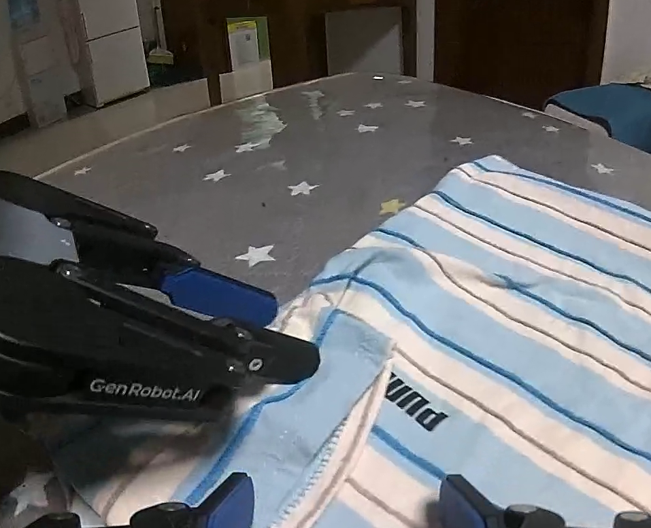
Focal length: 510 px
(1) Going by depth from the camera, is the surface at (366, 81) the nearer one relative to the surface at (141, 22)?
Solution: yes
(2) Please tell me the depth of the surface at (644, 24) as seen from the camera. Report lengths in centimeters.
Solution: Roughly 147.1 cm from the viewpoint.
(3) Could you estimate how much farther the surface at (522, 323) is from the camera than the surface at (0, 484)? Report lengths in centimeters.
Solution: by 6.1 cm
(4) How much distance separates the camera from the surface at (577, 37)? Report lengths in centimeters.
Solution: Estimated at 184.3 cm.
(5) what depth is the surface at (275, 168) at
Report lengths in centimeters.
Solution: It's about 43.2 cm away.
(6) From the surface at (141, 22), how far is the surface at (522, 323)? Report lengths in centimeters.
Solution: approx 459.3 cm
